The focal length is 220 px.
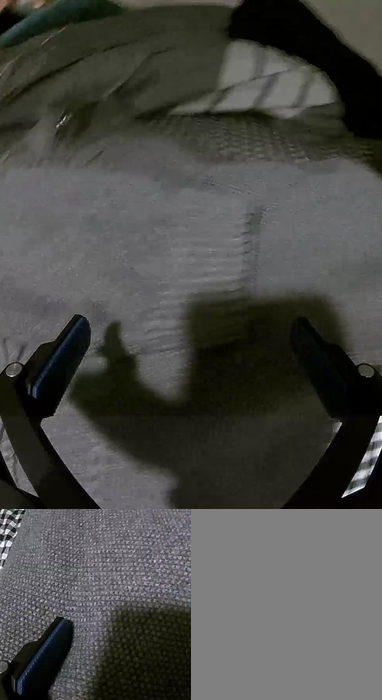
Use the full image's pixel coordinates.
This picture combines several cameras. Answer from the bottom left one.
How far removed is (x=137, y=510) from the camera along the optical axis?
13.4cm

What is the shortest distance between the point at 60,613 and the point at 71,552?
3.9 cm

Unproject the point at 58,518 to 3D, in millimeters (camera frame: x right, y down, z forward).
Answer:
(-29, -60, 151)

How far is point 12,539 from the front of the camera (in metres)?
0.197

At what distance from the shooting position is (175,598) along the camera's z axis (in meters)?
0.102

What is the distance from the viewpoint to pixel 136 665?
0.311 feet

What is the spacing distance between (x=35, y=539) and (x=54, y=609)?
58 mm

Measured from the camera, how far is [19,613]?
121 mm

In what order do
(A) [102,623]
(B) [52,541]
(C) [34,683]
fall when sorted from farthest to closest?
(B) [52,541]
(A) [102,623]
(C) [34,683]

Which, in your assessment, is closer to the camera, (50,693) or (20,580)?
(50,693)

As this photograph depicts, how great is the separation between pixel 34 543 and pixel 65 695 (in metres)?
0.099

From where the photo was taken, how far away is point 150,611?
10.3 centimetres

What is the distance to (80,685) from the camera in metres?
0.097

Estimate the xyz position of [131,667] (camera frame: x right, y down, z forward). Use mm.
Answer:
(15, 28, 95)

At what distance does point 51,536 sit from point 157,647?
0.098 meters

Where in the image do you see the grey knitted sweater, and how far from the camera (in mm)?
[182, 539], 114 mm

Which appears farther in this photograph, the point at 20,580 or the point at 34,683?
the point at 20,580

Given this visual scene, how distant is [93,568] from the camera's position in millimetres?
122
